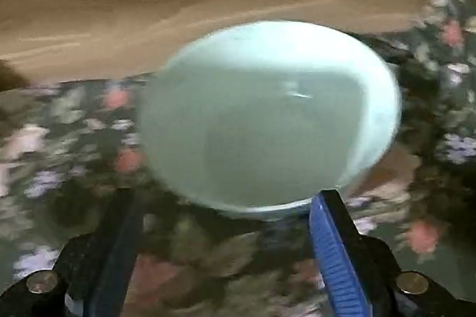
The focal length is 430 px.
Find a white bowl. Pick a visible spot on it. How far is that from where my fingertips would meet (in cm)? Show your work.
Where the fingertips would meet: pixel (227, 215), depth: about 12.9 cm
White bowl: pixel (260, 117), depth: about 28.8 cm
Forward = object depth - fingertip depth = 28.8 - 12.9 = 15.9 cm
Right of the fingertips: about 2.3 cm
Down from the fingertips: about -2.3 cm
Straight-line distance = sqrt(forward^2 + right^2 + down^2) = sqrt(15.9^2 + 2.3^2 + (-2.3)^2) = 16.2 cm
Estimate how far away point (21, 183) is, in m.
0.277
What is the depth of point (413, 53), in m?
0.295
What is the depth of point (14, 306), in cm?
6.4
